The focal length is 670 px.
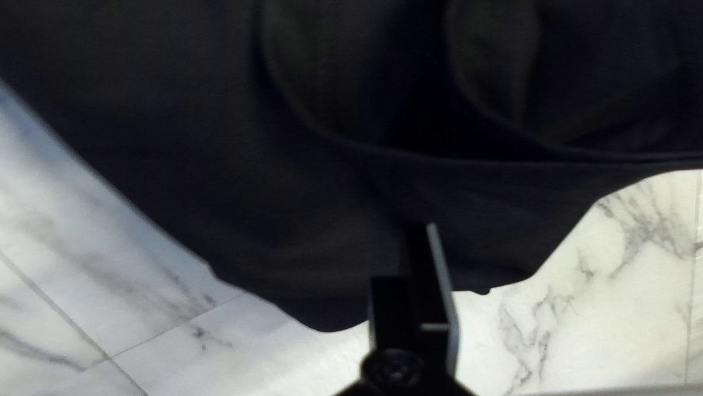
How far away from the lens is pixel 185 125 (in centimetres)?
17.6

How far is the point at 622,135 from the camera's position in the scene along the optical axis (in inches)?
8.01

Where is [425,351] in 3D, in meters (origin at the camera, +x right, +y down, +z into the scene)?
(0.012, 0.025, 0.110)

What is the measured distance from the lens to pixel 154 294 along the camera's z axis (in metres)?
0.288

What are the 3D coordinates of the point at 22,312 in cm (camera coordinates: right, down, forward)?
(-13.6, 4.7, 27.1)

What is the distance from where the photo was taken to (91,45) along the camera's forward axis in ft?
0.521

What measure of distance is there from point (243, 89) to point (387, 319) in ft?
0.265

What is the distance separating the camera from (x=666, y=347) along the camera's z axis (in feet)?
1.502

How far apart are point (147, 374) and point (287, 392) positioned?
3.09 inches

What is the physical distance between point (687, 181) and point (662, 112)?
0.594ft

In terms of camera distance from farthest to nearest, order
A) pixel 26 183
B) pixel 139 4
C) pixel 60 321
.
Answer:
1. pixel 60 321
2. pixel 26 183
3. pixel 139 4

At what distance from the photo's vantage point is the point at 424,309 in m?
0.114

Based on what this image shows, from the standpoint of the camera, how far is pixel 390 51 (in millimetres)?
187

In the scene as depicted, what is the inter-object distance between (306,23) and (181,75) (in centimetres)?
3.5

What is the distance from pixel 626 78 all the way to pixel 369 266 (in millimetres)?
100

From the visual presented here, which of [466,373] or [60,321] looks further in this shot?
[466,373]

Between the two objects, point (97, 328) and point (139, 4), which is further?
point (97, 328)

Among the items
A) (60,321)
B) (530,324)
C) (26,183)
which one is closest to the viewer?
(26,183)

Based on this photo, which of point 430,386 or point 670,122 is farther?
point 670,122

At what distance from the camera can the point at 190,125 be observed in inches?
6.94

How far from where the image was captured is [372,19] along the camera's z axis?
181 millimetres

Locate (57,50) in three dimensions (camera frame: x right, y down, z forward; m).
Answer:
(-0.069, -0.035, 0.158)

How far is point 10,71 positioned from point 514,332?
0.312 m
